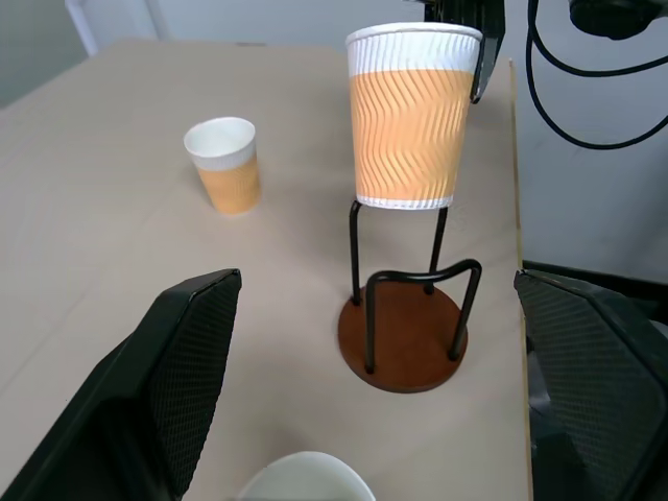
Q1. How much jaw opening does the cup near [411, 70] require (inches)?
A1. Roughly 2.5 inches

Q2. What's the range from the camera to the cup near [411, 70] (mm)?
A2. Roughly 207 millimeters

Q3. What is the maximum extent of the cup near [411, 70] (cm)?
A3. Roughly 9.6 centimeters

